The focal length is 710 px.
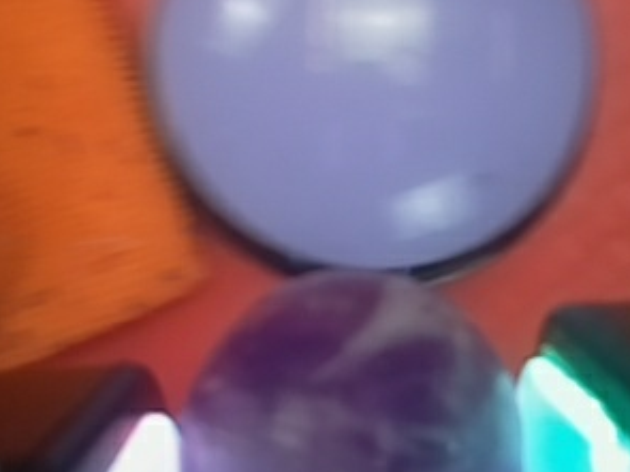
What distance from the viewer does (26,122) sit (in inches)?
5.20

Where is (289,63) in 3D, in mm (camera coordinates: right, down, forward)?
(-4, -26, 106)

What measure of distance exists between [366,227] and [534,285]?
5.0 centimetres

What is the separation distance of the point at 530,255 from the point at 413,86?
5.4 cm

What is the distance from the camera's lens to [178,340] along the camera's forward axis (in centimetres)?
14.7

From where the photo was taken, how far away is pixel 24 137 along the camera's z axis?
0.132 metres

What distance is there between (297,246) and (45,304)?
0.180ft

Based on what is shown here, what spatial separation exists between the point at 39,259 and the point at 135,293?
0.062ft

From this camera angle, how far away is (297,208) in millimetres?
110

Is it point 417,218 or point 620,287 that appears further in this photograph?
point 620,287

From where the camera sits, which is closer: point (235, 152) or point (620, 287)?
point (235, 152)

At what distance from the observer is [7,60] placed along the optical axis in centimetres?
13.0

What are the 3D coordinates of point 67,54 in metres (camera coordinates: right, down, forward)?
(-0.047, -0.034, 0.132)

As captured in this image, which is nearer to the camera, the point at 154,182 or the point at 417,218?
the point at 417,218

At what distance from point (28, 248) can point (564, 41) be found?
10.1 cm

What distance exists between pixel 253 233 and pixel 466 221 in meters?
0.034

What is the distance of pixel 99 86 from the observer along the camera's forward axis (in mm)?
133

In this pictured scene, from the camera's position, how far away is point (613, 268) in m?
0.140

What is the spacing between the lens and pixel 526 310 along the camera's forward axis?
142mm

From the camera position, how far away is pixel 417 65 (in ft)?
0.342

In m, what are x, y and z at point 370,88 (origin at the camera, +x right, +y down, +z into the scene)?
(0.008, -0.022, 0.105)
